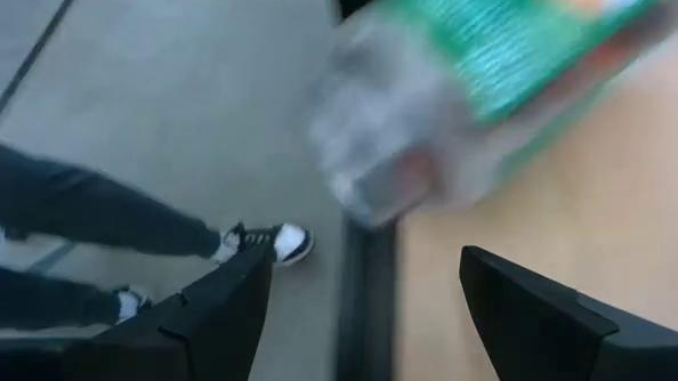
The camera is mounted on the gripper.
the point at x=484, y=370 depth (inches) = 4.1
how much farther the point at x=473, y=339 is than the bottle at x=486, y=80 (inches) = 1.2
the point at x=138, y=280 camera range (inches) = 42.3
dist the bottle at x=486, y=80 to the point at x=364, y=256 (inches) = 2.8
